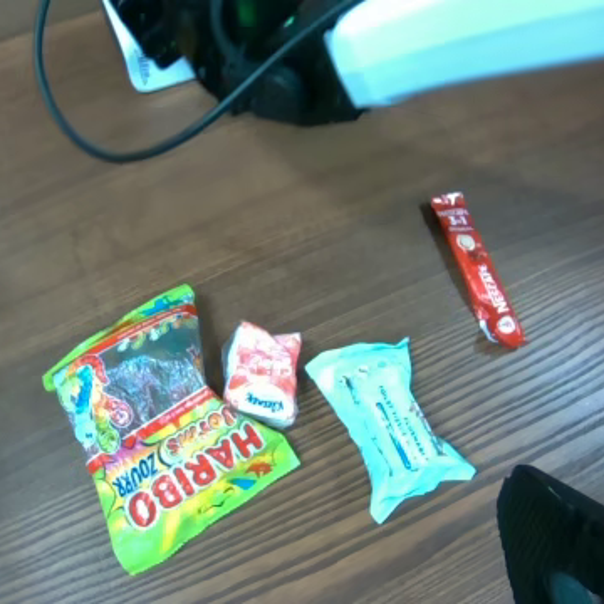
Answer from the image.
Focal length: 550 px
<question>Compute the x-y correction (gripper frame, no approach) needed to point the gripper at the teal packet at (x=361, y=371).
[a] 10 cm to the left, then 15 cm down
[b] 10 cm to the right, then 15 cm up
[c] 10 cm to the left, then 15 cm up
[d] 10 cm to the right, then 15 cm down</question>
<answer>d</answer>
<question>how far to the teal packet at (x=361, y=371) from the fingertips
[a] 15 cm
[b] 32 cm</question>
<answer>b</answer>
